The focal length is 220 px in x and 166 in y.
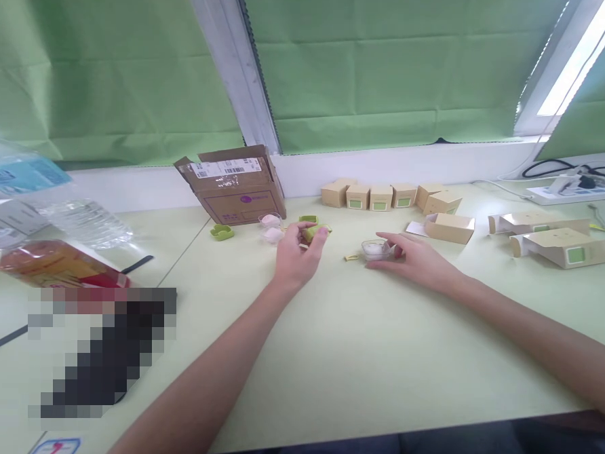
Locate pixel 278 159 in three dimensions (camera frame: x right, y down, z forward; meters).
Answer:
(-0.068, -0.262, 0.644)

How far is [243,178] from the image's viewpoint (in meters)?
0.469

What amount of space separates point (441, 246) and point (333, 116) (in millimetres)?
533

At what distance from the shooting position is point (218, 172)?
1.527 ft

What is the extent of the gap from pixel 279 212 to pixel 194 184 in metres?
0.189

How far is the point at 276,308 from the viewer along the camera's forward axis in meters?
0.290

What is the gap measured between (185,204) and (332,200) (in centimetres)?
44.3

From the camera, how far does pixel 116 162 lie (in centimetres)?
72.7

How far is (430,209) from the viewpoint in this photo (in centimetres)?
46.7

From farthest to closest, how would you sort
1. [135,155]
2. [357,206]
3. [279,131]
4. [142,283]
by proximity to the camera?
[135,155]
[279,131]
[357,206]
[142,283]

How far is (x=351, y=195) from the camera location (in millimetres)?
531

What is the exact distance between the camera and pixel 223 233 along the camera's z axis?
1.661 ft

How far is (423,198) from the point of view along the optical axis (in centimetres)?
49.3

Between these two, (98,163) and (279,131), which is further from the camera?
(98,163)

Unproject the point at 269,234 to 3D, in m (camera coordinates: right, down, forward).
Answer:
(-0.065, 0.020, 0.462)

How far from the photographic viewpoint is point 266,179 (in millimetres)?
467

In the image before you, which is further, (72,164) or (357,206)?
(72,164)

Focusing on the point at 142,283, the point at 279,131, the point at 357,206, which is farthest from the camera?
the point at 279,131

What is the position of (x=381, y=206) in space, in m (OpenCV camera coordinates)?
(0.202, -0.068, 0.528)

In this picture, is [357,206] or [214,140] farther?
[214,140]

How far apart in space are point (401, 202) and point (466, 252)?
0.218m

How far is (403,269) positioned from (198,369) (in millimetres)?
289

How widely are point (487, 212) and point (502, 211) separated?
42 millimetres
